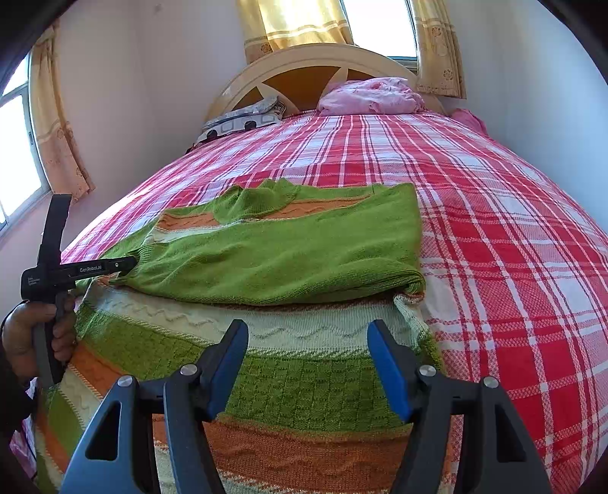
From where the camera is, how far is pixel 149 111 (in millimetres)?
1477

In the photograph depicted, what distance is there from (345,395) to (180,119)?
2.308 m

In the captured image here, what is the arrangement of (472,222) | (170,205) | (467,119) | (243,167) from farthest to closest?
1. (467,119)
2. (243,167)
3. (170,205)
4. (472,222)

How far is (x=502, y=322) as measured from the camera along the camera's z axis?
118 mm

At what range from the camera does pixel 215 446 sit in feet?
0.291

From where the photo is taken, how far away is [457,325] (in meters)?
0.128

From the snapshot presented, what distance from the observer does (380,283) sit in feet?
0.470

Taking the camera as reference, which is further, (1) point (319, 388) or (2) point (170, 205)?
(2) point (170, 205)

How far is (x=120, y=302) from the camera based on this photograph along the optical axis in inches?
8.07

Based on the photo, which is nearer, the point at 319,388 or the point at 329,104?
the point at 319,388

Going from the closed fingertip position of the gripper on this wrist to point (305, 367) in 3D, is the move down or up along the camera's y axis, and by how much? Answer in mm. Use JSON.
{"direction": "down", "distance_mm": 24}

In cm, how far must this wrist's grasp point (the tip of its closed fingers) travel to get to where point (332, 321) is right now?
2.4

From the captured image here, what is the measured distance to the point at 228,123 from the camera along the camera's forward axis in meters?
1.273

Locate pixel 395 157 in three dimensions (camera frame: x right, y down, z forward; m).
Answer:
(0.166, -0.195, 0.385)

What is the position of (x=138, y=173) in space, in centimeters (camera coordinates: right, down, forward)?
(-144.8, -76.0, 152.2)

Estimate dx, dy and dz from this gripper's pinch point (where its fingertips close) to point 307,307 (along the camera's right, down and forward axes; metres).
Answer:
(-0.001, -0.005, 0.031)

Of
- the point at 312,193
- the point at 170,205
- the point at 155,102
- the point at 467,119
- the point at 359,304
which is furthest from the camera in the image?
the point at 155,102

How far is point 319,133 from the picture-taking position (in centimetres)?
66.1

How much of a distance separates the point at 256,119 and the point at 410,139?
1.119 meters

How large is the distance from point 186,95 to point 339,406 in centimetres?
227.4

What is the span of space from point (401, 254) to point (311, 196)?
0.173m

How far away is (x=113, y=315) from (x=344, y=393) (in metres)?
0.251

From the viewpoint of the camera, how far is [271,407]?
10.7cm

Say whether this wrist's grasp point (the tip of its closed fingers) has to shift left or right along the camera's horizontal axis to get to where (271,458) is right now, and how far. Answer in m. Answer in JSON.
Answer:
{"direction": "left", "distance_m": 0.019}

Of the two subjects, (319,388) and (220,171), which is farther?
(220,171)

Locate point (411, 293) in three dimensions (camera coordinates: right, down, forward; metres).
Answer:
(0.067, 0.020, 0.138)

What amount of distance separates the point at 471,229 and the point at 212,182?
1.629 feet
